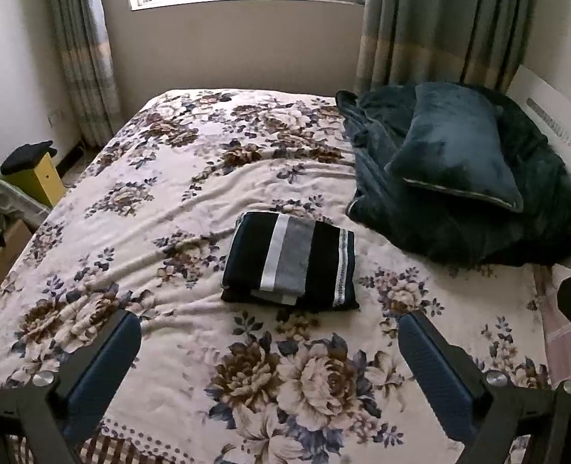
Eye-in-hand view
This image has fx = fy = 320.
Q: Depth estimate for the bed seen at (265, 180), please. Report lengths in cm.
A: about 101.2 cm
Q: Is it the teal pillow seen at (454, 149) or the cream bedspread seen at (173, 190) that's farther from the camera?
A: the cream bedspread
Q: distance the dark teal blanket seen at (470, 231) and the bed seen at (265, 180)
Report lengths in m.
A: about 0.644 m
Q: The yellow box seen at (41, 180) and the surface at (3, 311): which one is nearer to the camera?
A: the surface at (3, 311)
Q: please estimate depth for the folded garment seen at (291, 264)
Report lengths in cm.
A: about 71.8 cm
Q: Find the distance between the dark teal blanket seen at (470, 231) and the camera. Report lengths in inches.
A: about 28.9 in
